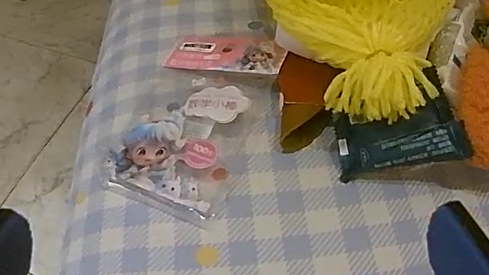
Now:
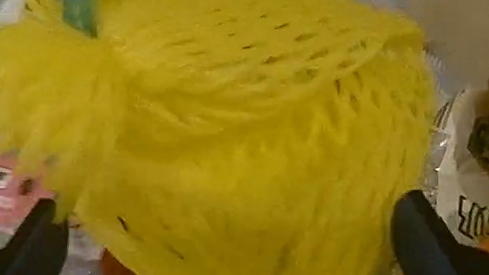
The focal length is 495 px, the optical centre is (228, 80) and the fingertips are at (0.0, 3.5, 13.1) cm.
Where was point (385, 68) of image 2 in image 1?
out of view
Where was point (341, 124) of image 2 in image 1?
[402, 0]
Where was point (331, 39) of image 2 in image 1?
out of view
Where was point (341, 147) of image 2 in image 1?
[402, 1]
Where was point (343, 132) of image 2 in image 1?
[404, 3]
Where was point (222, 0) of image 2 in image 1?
out of view
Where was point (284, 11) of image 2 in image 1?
out of view
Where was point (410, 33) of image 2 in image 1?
out of view
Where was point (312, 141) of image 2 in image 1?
[390, 4]
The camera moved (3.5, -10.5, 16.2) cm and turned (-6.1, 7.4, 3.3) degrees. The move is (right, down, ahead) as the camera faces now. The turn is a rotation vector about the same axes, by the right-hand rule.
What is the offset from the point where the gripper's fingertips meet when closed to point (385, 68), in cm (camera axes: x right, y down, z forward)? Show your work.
Match in image 1: out of view, so can't triangulate
Depth ~ 16.0 cm
Right of the camera ~ 5.3 cm
Down from the camera ~ -0.4 cm
From the fingertips = (right, down, depth) - fingertips = (5.3, -0.4, 16.0) - (0.0, 3.5, 13.1) = (5.3, -3.9, 2.9) cm
Between the fingers? no
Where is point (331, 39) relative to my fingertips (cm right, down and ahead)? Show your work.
Match in image 1: out of view, so can't triangulate
Depth ~ 15.2 cm
Right of the camera = (x - centre x) * depth / focal length = (331 - 228) * 15.2 / 495 = 3.2 cm
Down from the camera = (y - centre y) * depth / focal length = (39 - 80) * 15.2 / 495 = -1.3 cm
From the fingertips = (right, down, depth) - fingertips = (3.2, -1.3, 15.2) - (0.0, 3.5, 13.1) = (3.2, -4.8, 2.1) cm
Between the fingers? no
